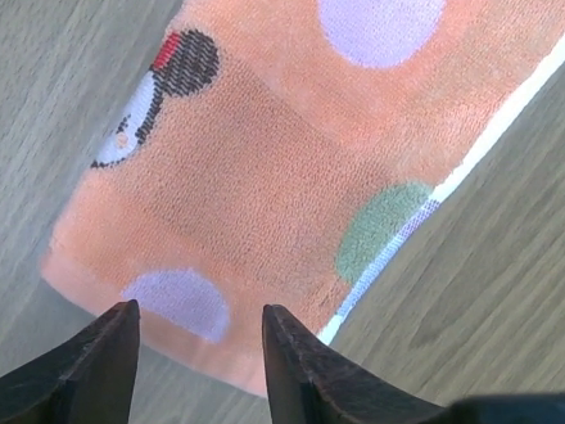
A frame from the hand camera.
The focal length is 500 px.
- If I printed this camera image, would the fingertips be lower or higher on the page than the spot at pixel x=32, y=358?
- higher
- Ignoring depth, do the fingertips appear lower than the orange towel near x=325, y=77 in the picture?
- yes
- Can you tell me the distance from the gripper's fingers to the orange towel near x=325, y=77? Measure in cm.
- 9.3 centimeters
